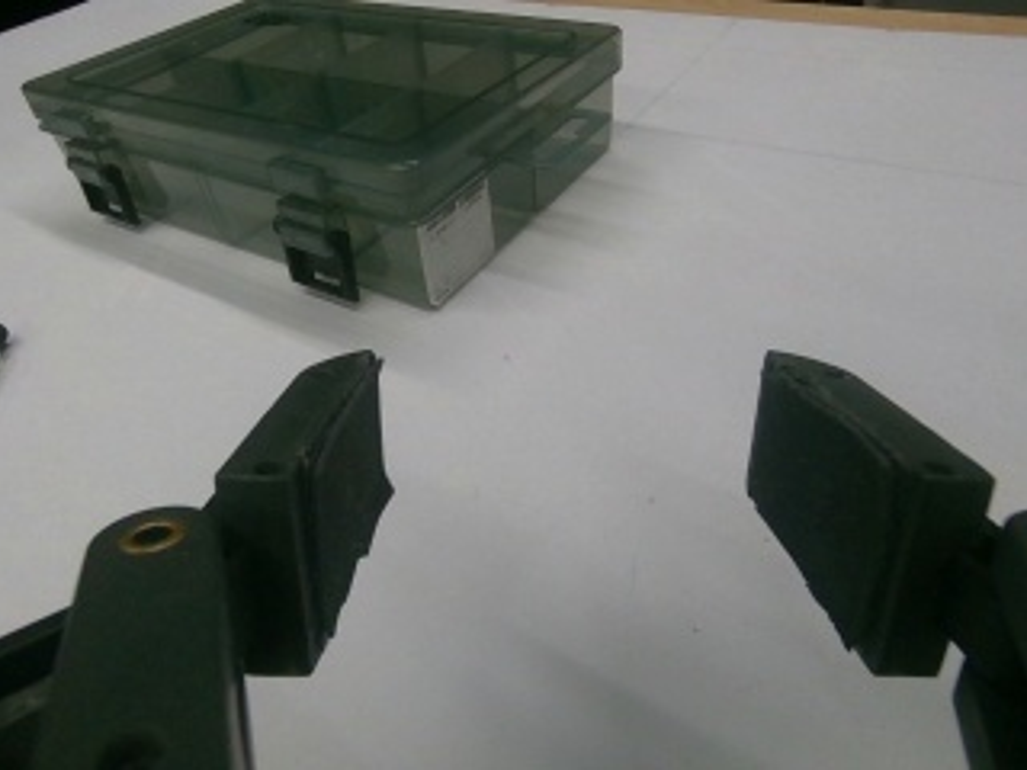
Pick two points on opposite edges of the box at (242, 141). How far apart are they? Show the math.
Physical size ~ 20.8 cm
Opposite edges: (43, 125), (583, 170)
Apparent size = sqrt((583 - 43)**2 + (170 - 125)**2) = 542 px
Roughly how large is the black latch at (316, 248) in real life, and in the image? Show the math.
Physical size ~ 3.1 cm
Opposite edges: (300, 198), (331, 293)
Apparent size = sqrt((331 - 300)**2 + (293 - 198)**2) = 100 px
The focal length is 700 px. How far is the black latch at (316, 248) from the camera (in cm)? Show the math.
Distance from the camera = focal length * physical size / apparent size = 700 * 3.1 / 100 = 21.7 cm
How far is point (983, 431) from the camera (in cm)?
17.0
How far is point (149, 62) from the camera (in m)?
0.291
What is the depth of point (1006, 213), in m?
0.236
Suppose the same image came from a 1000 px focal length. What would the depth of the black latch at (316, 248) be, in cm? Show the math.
Distance from the camera = focal length * physical size / apparent size = 1000 * 3.1 / 100 = 31.0 cm
